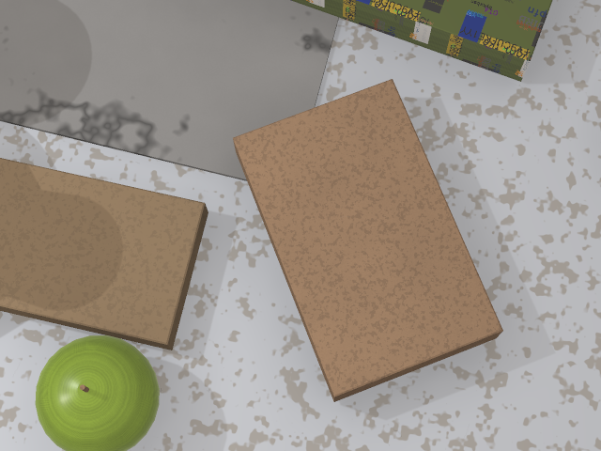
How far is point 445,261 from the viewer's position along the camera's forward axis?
587 mm

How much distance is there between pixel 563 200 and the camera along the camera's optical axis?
62.4 cm

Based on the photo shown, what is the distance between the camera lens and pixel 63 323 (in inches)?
23.72

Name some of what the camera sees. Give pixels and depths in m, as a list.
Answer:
- box [365, 240]: 0.590 m

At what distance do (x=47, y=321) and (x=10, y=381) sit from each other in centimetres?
3.7

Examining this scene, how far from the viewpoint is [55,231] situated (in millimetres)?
603

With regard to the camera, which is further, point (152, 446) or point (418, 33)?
point (418, 33)

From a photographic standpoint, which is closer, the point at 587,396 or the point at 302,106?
the point at 587,396

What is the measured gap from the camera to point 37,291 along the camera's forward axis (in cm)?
59.4

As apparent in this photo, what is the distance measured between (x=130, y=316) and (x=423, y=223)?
0.16 m

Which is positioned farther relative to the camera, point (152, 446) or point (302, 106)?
point (302, 106)

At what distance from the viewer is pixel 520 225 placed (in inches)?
24.46

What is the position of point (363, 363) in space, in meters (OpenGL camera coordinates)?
(0.032, -0.070, -0.573)

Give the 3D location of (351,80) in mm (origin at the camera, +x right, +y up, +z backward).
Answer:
(29, 83, -645)

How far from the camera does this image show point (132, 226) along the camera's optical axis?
0.60 m

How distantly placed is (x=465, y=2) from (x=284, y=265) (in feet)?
0.58

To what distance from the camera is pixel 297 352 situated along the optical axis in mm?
605

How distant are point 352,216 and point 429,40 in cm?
11.7
